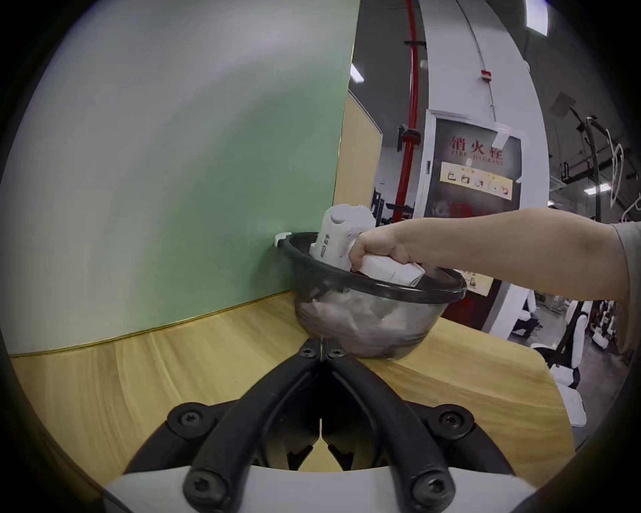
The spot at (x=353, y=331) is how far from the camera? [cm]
25.4 cm.
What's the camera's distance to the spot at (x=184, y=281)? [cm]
25.4 cm.
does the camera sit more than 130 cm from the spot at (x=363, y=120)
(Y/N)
N.
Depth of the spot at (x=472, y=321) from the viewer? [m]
0.864 m.
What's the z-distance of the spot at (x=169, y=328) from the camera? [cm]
23.5 cm.
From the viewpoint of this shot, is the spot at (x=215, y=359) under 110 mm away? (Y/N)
N.
